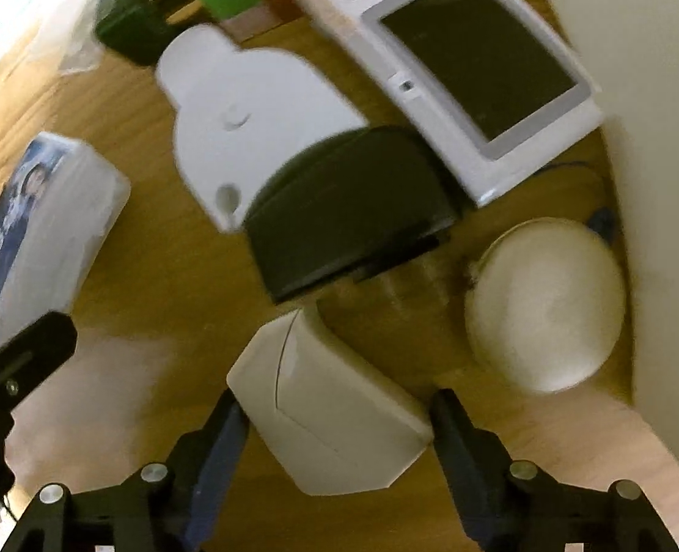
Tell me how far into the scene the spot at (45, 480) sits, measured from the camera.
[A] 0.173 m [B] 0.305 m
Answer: [A] 0.173 m
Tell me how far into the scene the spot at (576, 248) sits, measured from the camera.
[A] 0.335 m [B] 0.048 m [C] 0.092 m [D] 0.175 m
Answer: [C] 0.092 m
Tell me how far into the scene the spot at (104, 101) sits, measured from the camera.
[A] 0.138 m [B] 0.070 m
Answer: [A] 0.138 m
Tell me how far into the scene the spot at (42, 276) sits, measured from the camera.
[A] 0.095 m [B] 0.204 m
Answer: [A] 0.095 m
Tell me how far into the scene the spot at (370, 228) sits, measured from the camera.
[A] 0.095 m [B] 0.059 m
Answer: [A] 0.095 m
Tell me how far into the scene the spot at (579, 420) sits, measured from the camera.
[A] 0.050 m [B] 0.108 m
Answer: [B] 0.108 m
